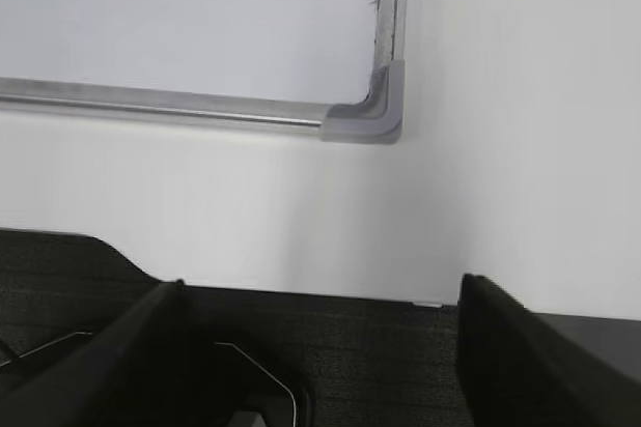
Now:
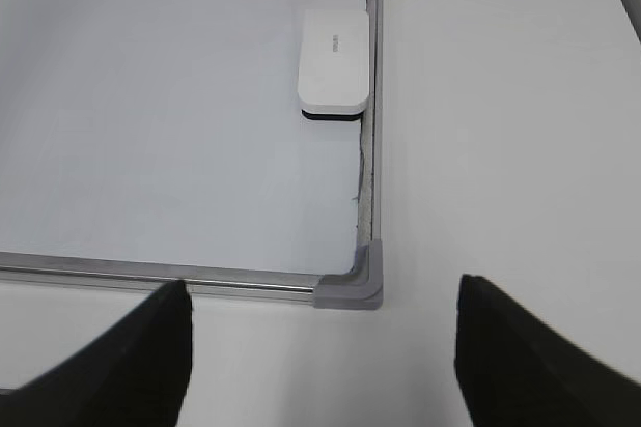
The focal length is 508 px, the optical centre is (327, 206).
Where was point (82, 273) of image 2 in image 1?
[50, 99]
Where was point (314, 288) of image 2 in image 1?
[322, 122]
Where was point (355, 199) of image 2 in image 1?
[373, 3]
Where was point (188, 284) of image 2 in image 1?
[174, 115]
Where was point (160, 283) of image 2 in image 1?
[140, 113]
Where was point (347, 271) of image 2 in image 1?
[362, 99]
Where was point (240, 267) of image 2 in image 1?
[234, 94]
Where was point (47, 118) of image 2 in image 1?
out of view
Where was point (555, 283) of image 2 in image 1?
[605, 113]
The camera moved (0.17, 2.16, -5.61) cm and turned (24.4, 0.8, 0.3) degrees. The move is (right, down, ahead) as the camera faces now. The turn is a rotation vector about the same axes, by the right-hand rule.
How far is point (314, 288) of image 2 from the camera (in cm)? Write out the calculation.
Same point in image 1: (322, 122)
Lens distortion: small
Corrected for the turn = (322, 122) rotated by (-24.4, -0.8, -0.3) degrees = (315, 342)
Parallax in y = 342 − 288 = 54 px
Pixels from centre = 342 − 206 = 136 px
Depth = (focal length × move down − pixels from centre × move ahead) / parallax = (508 × 2.16 − 136 × (-5.61)) / 54 = (1097.28 − (-762.96)) / 54 = 1860.24 / 54 = 34.4 cm
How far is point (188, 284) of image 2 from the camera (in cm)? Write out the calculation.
Same point in image 1: (174, 115)
Lens distortion: small
Corrected for the turn = (174, 115) rotated by (-24.4, -0.8, -0.3) degrees = (164, 336)
Parallax in y = 336 − 284 = 52 px
Pixels from centre = 336 − 206 = 130 px
Depth = (focal length × move down − pixels from centre × move ahead) / parallax = (508 × 2.16 − 130 × (-5.61)) / 52 = (1097.28 − (-729.3)) / 52 = 1826.58 / 52 = 35.1 cm
